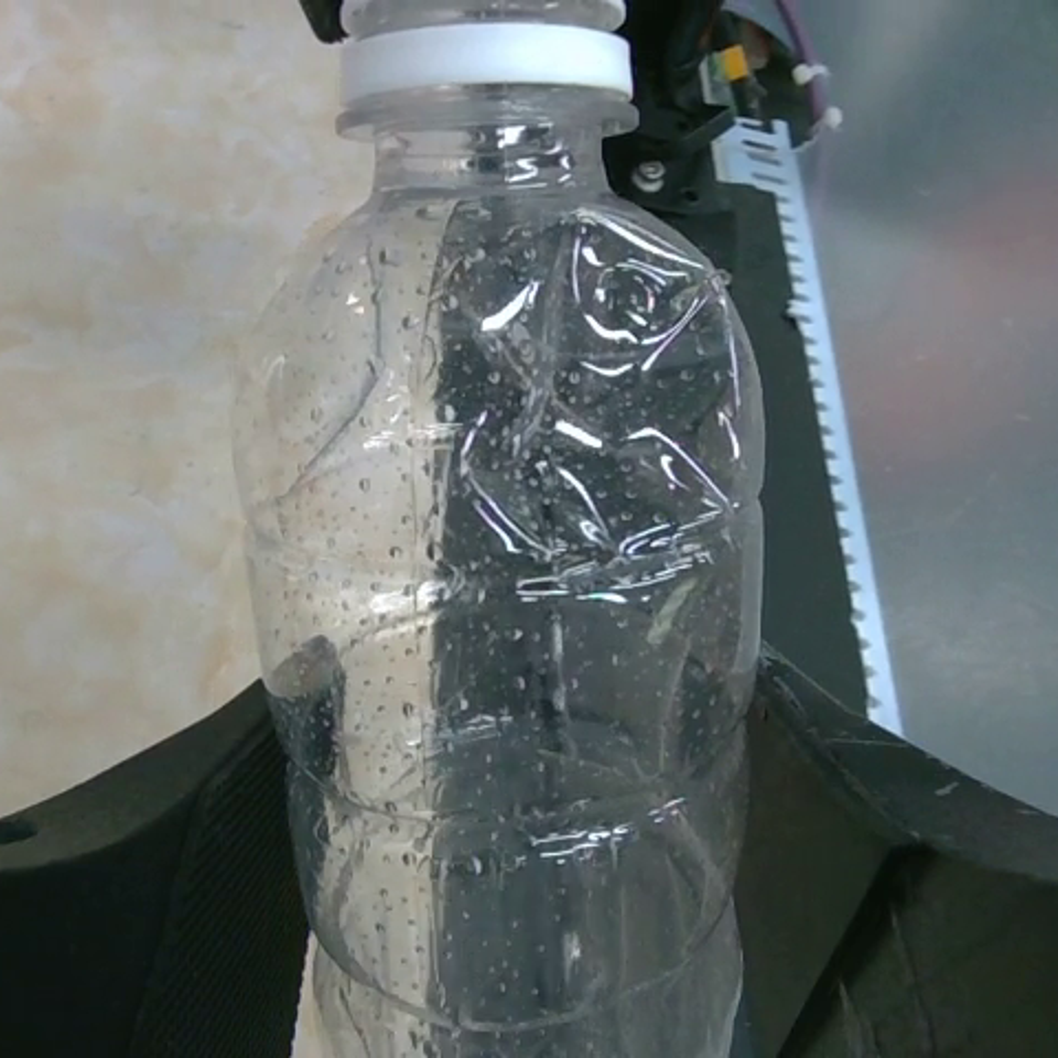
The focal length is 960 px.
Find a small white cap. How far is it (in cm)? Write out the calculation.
Position in the image: (483, 54)
Edges: (343, 65), (629, 58)
Span in pixels = sqrt((629 - 343)^2 + (65 - 58)^2) = 286 px
Real span: about 3.1 cm
Depth = focal length * real span / span in pixels = 960 * 3.1 / 286 = 10.4 cm
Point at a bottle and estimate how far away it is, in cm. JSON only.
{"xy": [497, 408], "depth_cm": 9.1}
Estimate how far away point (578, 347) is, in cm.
9.4
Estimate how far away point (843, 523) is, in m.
0.36
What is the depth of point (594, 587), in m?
0.09
